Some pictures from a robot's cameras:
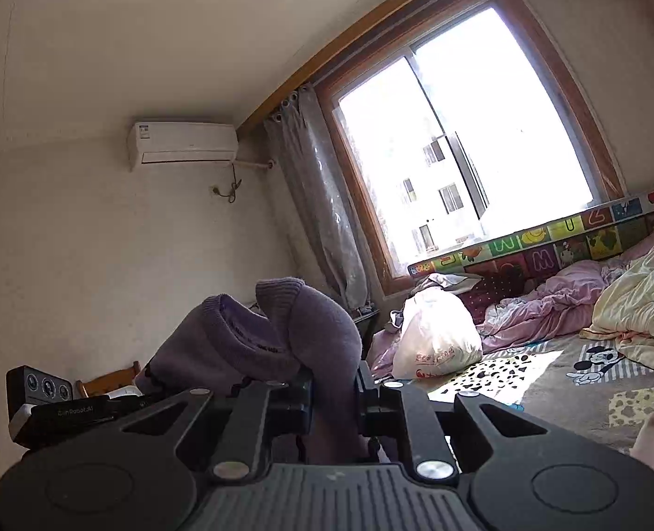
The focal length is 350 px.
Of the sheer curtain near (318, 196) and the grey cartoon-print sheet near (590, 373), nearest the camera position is the grey cartoon-print sheet.
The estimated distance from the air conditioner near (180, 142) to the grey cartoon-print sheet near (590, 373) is 2.61 m.
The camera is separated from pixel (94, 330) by 1.70 m.
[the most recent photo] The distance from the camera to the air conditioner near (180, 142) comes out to 2.22 m.
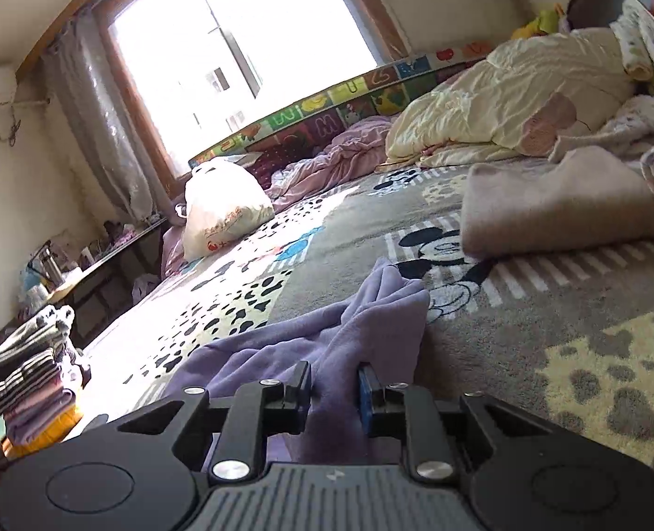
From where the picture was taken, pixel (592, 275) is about 0.25 m away.
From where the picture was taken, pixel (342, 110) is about 1.63 m away.
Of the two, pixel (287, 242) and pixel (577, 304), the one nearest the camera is pixel (577, 304).
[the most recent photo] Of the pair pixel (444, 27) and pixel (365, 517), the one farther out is pixel (444, 27).
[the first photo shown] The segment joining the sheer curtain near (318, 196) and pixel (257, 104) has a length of 0.99 m.
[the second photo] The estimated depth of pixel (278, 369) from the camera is 0.30 m.
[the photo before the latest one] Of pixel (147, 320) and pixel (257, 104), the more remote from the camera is pixel (257, 104).
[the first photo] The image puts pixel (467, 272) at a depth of 1.81 m.
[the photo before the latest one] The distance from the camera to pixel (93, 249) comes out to 1.83 m.
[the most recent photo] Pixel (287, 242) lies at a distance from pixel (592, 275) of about 0.67 m.
